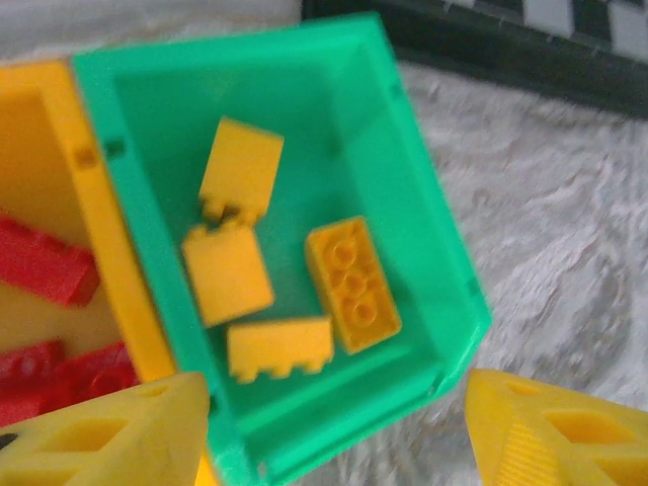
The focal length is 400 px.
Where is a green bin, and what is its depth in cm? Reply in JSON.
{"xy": [436, 238], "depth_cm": 16.9}
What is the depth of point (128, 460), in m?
0.06
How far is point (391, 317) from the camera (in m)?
0.21
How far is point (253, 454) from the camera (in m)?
0.16
